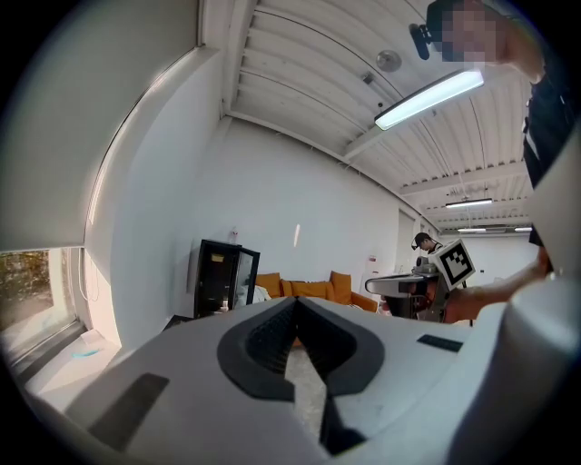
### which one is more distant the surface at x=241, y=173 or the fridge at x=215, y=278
That would be the surface at x=241, y=173.

